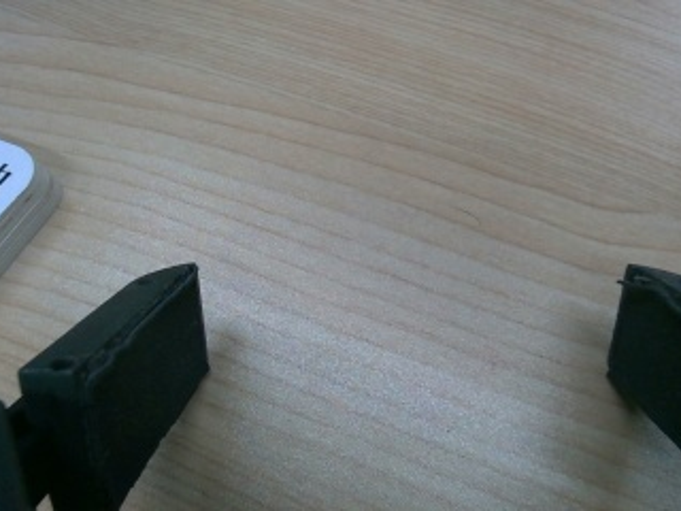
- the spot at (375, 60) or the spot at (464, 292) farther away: The spot at (375, 60).
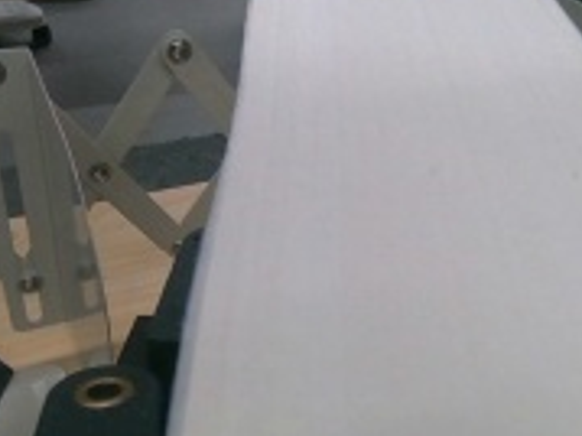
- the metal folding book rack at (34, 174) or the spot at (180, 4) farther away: The spot at (180, 4).
